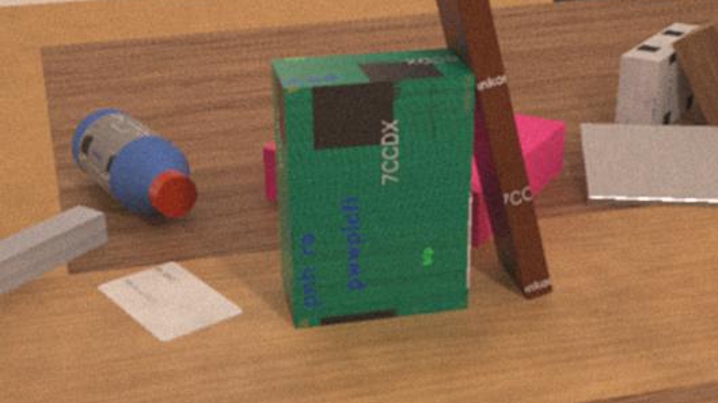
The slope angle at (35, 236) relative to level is 2°.
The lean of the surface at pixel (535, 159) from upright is 1°.
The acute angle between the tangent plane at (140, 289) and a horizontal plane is 0°.
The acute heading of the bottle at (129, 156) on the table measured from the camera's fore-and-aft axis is 33°.
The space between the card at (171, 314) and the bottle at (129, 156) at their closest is 44 millimeters.
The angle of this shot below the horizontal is 24°.
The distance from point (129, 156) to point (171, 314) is 152 millimeters.
